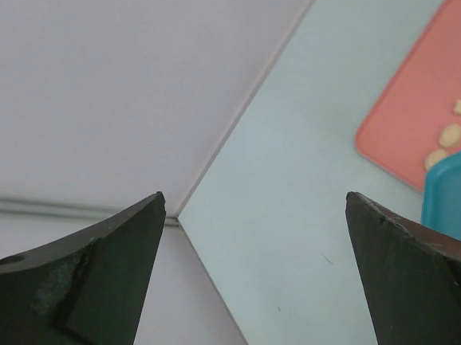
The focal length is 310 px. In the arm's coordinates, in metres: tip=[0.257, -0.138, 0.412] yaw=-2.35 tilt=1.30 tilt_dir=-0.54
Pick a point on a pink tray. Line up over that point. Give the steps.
Pink tray: at (397, 134)
Going straight down, the gripper lands at: (442, 235)
Offset right in the image ≈ -0.036 m
Offset up in the image ≈ 0.164 m
Image right, in the arm's axes = (cos(yaw), sin(yaw)) = (cos(-2.35), sin(-2.35)) = (-0.703, -0.711)
Image up, in the arm's axes = (-sin(yaw), cos(yaw)) = (0.711, -0.703)
Move = offset right × image right + offset up × image up = -0.036 × (-0.703, -0.711) + 0.164 × (0.711, -0.703) = (0.142, -0.090) m
New position = tip + move = (0.257, -0.138) + (0.142, -0.090) = (0.399, -0.228) m
Distance to move = √(0.142² + (-0.090)²) = 0.168 m
Lined up before moving (within 0.02 m)? 0.168 ≥ 0.02, so no
